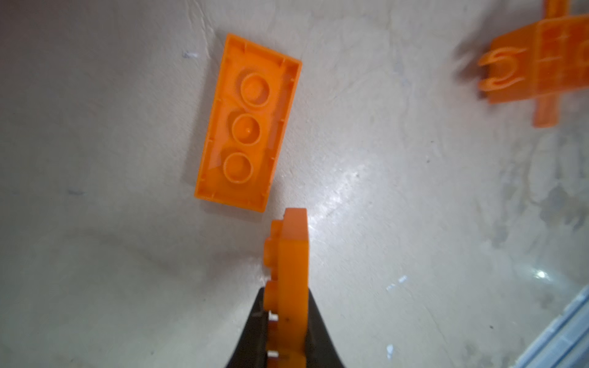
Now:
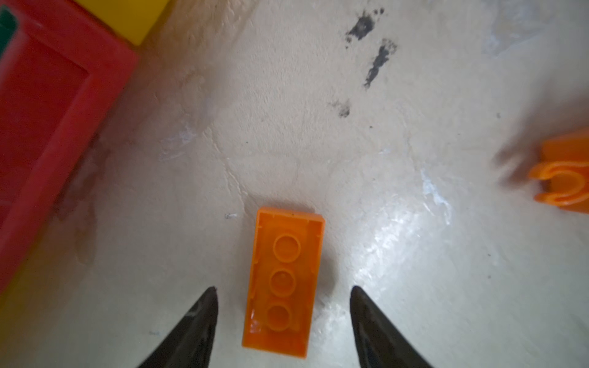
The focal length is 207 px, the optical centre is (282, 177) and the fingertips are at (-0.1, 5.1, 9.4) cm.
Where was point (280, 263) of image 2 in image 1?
[247, 106]
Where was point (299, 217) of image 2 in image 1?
[274, 53]
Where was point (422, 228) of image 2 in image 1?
[385, 108]
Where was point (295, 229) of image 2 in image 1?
[268, 70]
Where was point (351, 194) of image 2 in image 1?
[328, 58]
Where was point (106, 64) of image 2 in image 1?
out of view
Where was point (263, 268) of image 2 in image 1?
[226, 109]
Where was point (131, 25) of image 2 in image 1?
out of view
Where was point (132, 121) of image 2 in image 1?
out of view
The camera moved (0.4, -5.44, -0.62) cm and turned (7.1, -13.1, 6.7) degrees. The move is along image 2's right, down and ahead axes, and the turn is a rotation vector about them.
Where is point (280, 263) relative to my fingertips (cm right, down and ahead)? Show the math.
Same point in image 1: (247, 106)
Lens distortion: small
With the camera's turn undone = (247, 106) rotated by (-7.1, 13.1, -6.7) degrees = (289, 136)
Disparity in y = 136 - 263 = -127 px
Pixels from centre = 136 - 177 = -41 px
Depth = (focal length * move down - pixels from centre * move ahead) / disparity = (207 * (-5.44) - (-41) * (-0.62)) / (-127) = (-1126.08 - 25.42) / (-127) = -1151.5 / (-127) = 9.1 cm
Right of the camera ~ -0.1 cm
Down from the camera ~ 3.5 cm
From the fingertips = (right, down, depth) - fingertips = (-0.1, 3.5, 9.1) - (-0.1, 5.1, 9.4) = (0.0, -1.6, -0.3) cm
Between the fingers? maybe
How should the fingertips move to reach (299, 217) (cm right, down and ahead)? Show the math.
Same point in image 1: (274, 53)
Lens distortion: small
With the camera's turn undone = (274, 53) rotated by (-7.1, 13.1, -6.7) degrees = (308, 84)
Disparity in y = 84 - 217 = -133 px
Pixels from centre = 84 - 177 = -93 px
Depth = (focal length * move down - pixels from centre * move ahead) / disparity = (207 * (-5.44) - (-93) * (-0.62)) / (-133) = (-1126.08 - 57.66) / (-133) = -1183.74 / (-133) = 8.9 cm
Right of the camera = (x - centre x) * depth / focal length = (299 - 282) * 8.9 / 207 = 0.7 cm
Down from the camera = (y - centre y) * depth / focal length = (217 - 177) * 8.9 / 207 = 1.7 cm
From the fingertips = (right, down, depth) - fingertips = (0.7, 1.7, 8.9) - (-0.1, 5.1, 9.4) = (0.8, -3.4, -0.5) cm
Between the fingers? no
